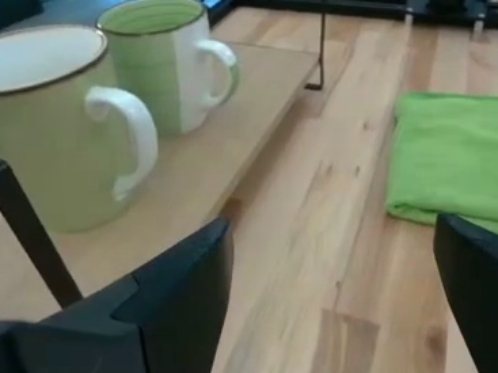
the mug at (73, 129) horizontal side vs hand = left
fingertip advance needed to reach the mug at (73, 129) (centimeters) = 15.8
